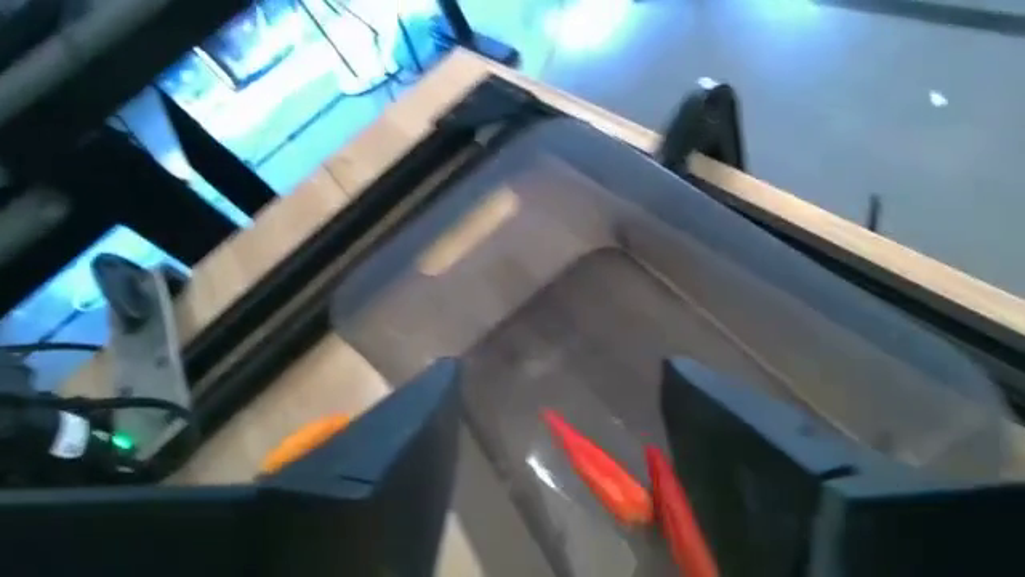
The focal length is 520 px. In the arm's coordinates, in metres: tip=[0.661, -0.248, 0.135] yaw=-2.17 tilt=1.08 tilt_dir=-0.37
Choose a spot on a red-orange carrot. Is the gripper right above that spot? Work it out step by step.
Red-orange carrot: at (675, 518)
Going straight down, the gripper lands at: (676, 522)
Error right in the image ≈ -0.001 m
Error up in the image ≈ 0.001 m
Image right, in the arm's axes = (cos(yaw), sin(yaw)) = (cos(-2.17), sin(-2.17)) = (-0.564, -0.826)
Image up, in the arm's axes = (-sin(yaw), cos(yaw)) = (0.826, -0.564)
Move = error right × image right + error up × image up = -0.001 × (-0.564, -0.826) + 0.001 × (0.826, -0.564) = (0.001, 0.000) m
Target = tip + move = (0.661, -0.248) + (0.001, 0.000) = (0.662, -0.248) m
Length of the move = √(0.001² + 0.000²) = 0.001 m
Lined up (within 0.02 m)? 0.001 < 0.02, so yes
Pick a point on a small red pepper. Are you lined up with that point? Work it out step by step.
Small red pepper: at (620, 494)
Going straight down, the gripper lands at: (676, 522)
Error right in the image ≈ -0.021 m
Error up in the image ≈ 0.013 m
Image right, in the arm's axes = (cos(yaw), sin(yaw)) = (cos(-2.17), sin(-2.17)) = (-0.564, -0.826)
Image up, in the arm's axes = (-sin(yaw), cos(yaw)) = (0.826, -0.564)
Move = error right × image right + error up × image up = -0.021 × (-0.564, -0.826) + 0.013 × (0.826, -0.564) = (0.023, 0.010) m
Target = tip + move = (0.661, -0.248) + (0.023, 0.010) = (0.684, -0.238) m
Length of the move = √(0.023² + 0.010²) = 0.025 m
Lined up (within 0.02 m)? 0.025 ≥ 0.02, so no
